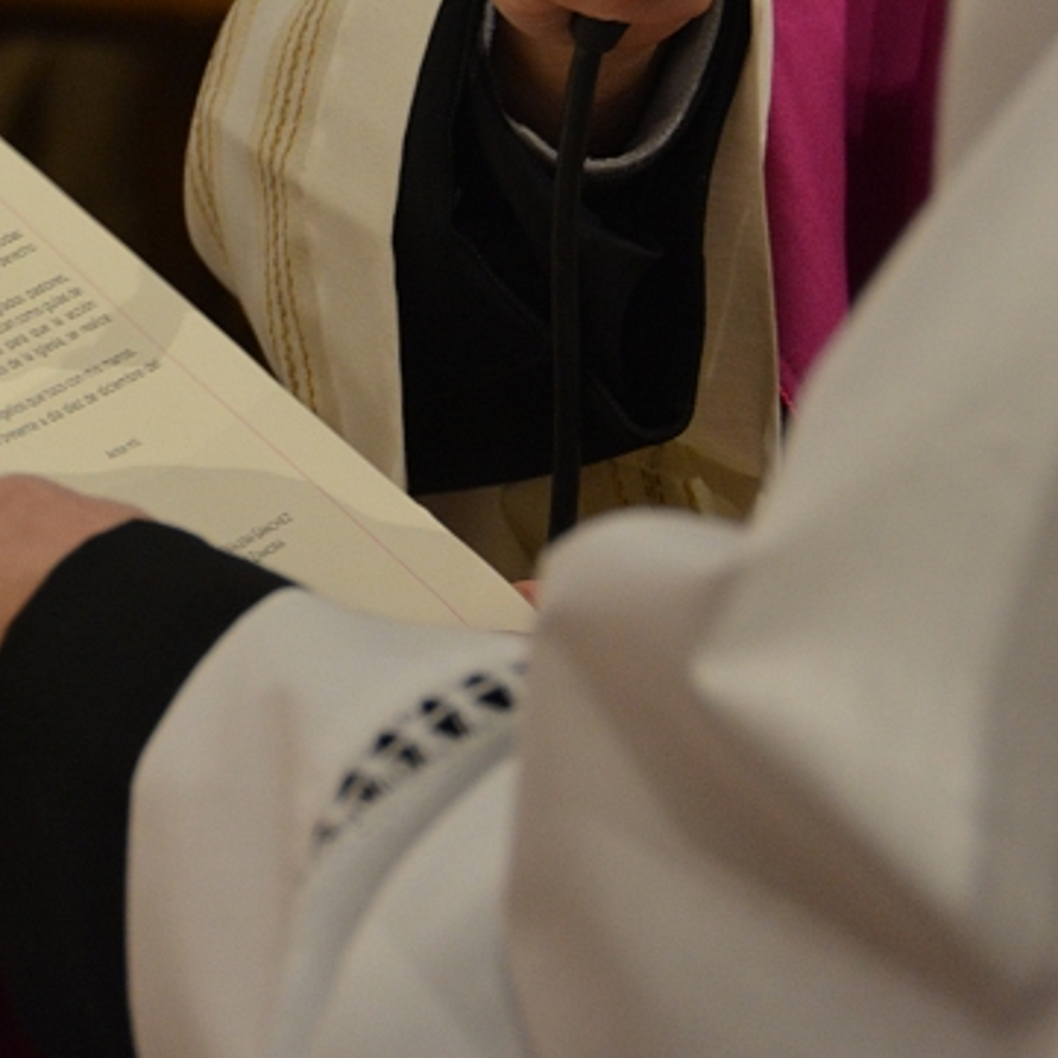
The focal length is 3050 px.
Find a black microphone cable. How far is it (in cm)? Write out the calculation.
Location: (570, 268)
Edge pixels: (552, 537), (581, 16)
Size in the image = √((581 - 552)² + (537 - 16)²) = 522 px
Physical size ≈ 12.1 cm
Depth = focal length · physical size / size in the image = 3050 · 12.1 / 522 = 70.7 cm
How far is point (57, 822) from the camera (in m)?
0.551
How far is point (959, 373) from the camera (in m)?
0.465
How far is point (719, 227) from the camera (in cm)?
76.9
